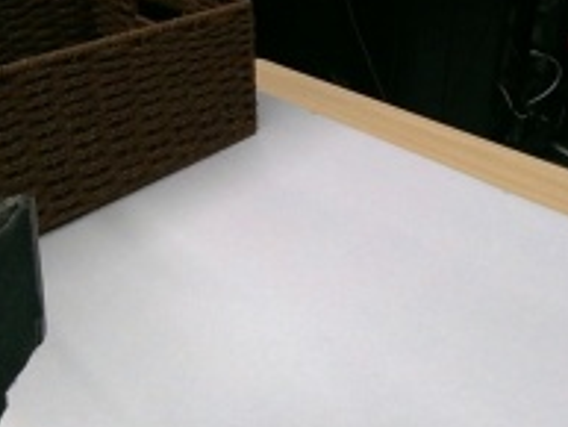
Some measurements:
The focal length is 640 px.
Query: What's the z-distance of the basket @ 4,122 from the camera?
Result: 39.5 centimeters from the camera.
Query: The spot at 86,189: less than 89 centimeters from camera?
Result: yes
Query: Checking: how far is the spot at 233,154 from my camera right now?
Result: About 54.0 centimeters.
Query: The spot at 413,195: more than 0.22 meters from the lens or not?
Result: yes
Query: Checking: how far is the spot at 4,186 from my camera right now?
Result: The camera is 41.1 centimeters from the spot at 4,186.
